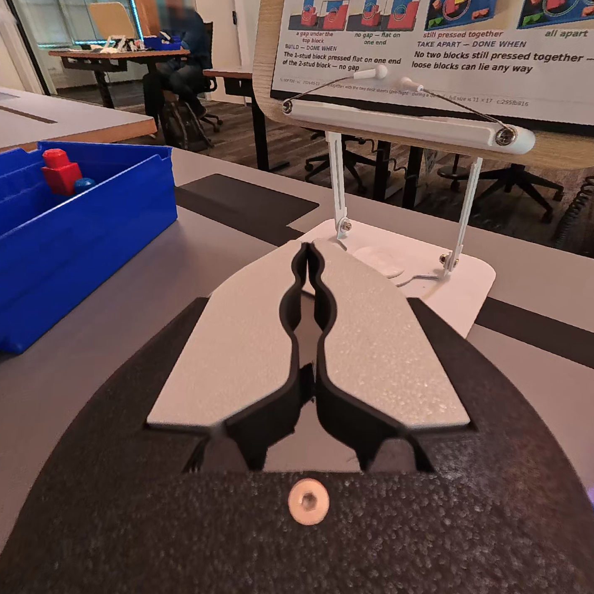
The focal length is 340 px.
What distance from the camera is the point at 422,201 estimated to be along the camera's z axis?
213.7 centimetres

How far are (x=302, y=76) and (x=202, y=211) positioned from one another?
272 millimetres

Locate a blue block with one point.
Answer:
(83, 185)

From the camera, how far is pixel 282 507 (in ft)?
0.172

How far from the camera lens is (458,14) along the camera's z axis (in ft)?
0.702

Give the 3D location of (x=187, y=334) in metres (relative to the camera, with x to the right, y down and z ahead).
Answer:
(-0.027, 0.008, 0.086)

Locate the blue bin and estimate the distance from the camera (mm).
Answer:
(38, 246), 291 mm

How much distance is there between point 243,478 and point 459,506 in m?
0.032

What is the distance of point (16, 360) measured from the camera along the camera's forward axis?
30.0 centimetres

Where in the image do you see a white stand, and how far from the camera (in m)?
(429, 268), 0.368 m

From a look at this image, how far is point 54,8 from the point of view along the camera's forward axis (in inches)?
184.85

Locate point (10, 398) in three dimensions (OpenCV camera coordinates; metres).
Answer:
(-0.216, 0.074, 0.272)

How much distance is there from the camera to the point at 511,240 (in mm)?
419

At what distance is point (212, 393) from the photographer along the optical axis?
0.072 metres

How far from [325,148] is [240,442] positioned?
3.493 meters

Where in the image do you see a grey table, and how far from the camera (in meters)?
[90,303], 0.355 meters

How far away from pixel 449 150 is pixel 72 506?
281 mm

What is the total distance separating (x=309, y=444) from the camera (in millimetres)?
234

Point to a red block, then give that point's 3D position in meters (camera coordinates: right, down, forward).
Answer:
(59, 170), at (-0.319, -0.174, 0.452)
